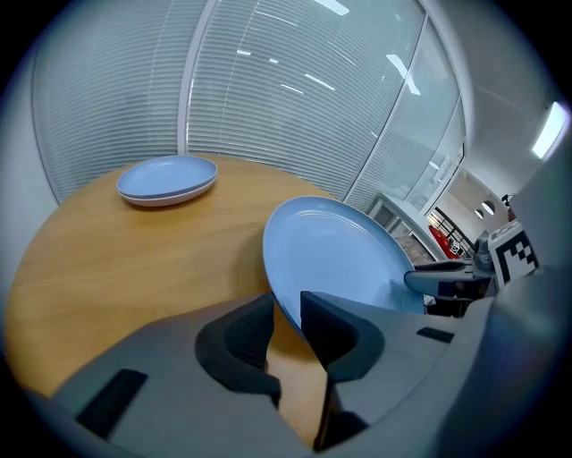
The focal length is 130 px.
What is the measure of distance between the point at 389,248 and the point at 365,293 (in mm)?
99

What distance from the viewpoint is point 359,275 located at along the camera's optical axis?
0.552ft

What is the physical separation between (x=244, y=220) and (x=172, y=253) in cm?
15.4

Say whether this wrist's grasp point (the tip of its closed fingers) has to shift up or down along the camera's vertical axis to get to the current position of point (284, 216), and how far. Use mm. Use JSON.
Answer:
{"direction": "up", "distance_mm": 68}

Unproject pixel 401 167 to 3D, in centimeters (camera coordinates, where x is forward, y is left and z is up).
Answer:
(107.9, -117.9, 62.4)

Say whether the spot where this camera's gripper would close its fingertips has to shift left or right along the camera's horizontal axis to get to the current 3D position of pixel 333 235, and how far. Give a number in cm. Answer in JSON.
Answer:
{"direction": "right", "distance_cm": 6.2}

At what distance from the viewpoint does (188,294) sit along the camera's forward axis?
0.146 meters

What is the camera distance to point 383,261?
0.617 feet

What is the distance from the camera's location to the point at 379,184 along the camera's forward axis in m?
1.147

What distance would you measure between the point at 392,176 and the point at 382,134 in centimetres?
54.2

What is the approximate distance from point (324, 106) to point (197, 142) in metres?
0.677

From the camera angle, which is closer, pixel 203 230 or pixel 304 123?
pixel 203 230

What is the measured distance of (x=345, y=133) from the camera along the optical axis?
710 millimetres

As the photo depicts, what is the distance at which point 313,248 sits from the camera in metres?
0.173

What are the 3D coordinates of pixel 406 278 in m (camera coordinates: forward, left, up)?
(0.156, -0.177, -0.075)

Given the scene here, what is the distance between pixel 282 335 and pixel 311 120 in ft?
2.835

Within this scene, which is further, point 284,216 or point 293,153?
point 293,153

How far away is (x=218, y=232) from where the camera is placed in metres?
0.242

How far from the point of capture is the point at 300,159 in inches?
29.76

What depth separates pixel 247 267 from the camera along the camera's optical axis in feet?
0.686

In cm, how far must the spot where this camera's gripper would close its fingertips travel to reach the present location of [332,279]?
6.7

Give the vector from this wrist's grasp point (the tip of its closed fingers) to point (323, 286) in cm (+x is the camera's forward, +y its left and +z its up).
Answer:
(3.7, -3.3, -1.5)

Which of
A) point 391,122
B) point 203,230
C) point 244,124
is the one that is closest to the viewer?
point 203,230

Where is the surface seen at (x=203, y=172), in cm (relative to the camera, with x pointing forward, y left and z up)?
(34.4, 24.8, 16.5)

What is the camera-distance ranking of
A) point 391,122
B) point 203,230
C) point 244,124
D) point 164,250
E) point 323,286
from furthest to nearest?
point 391,122 → point 244,124 → point 203,230 → point 164,250 → point 323,286

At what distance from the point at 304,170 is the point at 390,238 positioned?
0.729 m

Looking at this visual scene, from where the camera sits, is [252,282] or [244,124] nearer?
[252,282]
